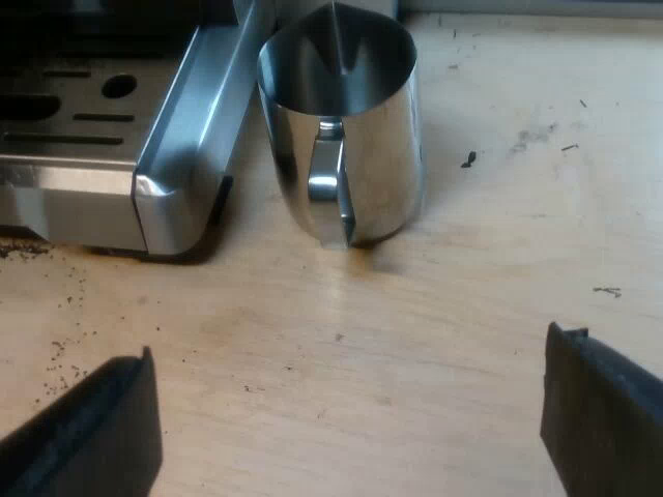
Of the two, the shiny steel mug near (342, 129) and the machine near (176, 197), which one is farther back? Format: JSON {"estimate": "machine"}
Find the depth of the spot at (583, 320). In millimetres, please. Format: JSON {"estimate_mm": 297}
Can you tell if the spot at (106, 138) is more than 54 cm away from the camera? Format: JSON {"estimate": false}
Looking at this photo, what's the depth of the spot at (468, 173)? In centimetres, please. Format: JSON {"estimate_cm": 35.6}
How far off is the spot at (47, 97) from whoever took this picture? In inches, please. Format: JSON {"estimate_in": 13.4}
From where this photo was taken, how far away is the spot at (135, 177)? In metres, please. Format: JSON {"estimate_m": 0.300}
